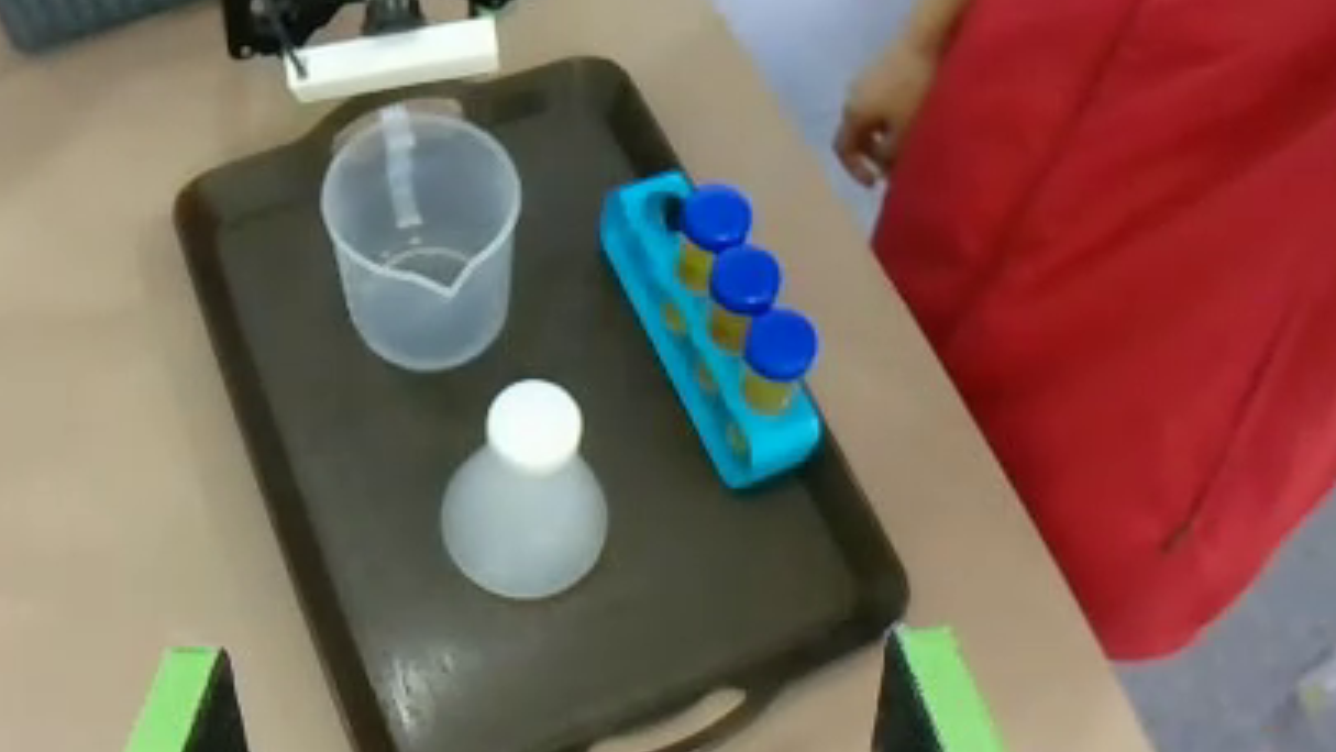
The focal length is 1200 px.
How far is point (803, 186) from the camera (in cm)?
72.2
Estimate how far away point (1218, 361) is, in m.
0.543
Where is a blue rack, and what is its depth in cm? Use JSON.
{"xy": [750, 443], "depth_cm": 58.0}
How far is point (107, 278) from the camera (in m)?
0.674
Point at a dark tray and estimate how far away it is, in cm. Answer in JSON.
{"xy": [479, 700], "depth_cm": 56.9}
